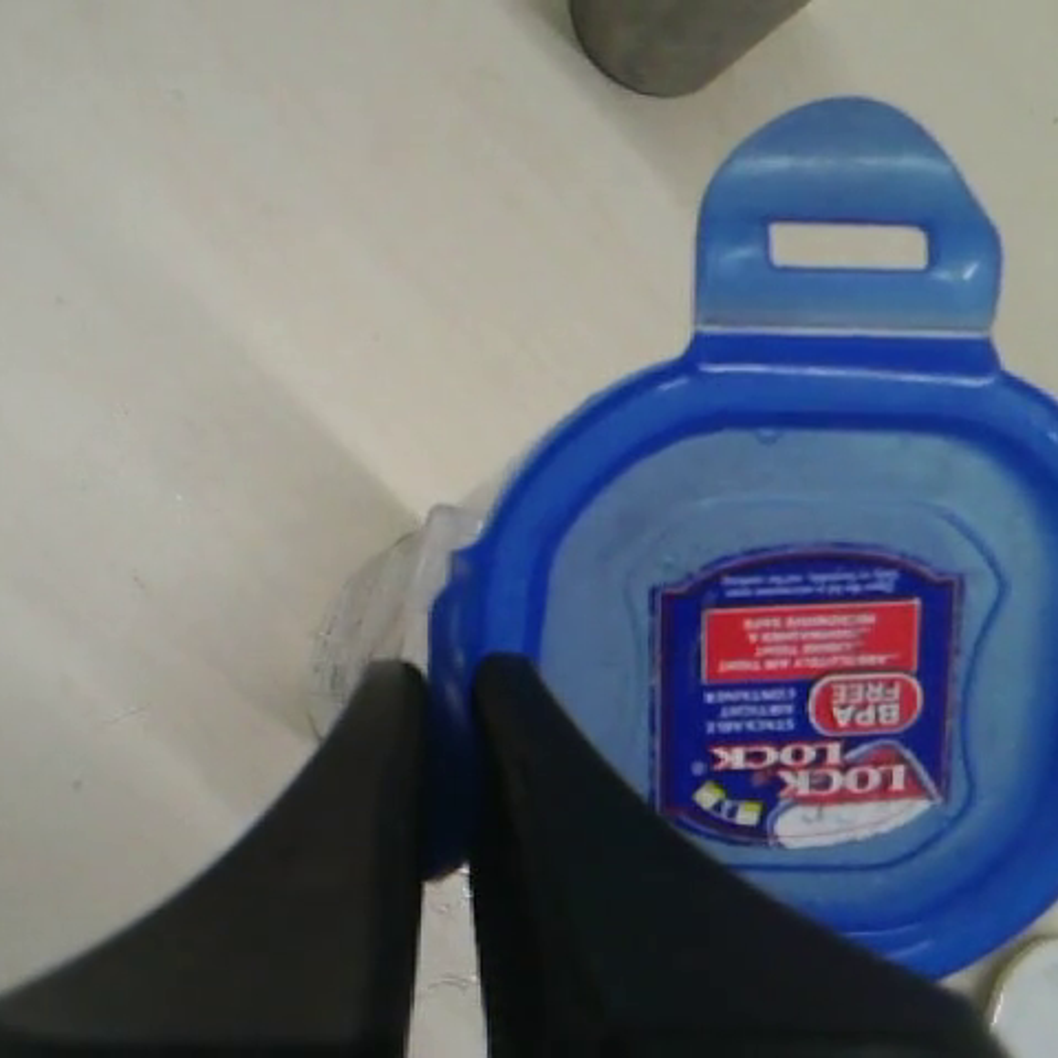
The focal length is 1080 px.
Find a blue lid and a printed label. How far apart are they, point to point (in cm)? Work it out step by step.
Blue lid: at (803, 567), depth ≈ 12.3 cm
Printed label: at (803, 662), depth ≈ 12.4 cm
Difference in the image plane ≈ 1.1 cm
Depth difference = 12.4 - 12.3 = 0.1 cm
Distance = √(difference in the image plane² + depth difference²) = √(1.1² + 0.1²) = 1.1 cm
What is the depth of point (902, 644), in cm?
12.5
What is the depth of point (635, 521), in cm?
12.1
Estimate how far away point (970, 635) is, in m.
0.12
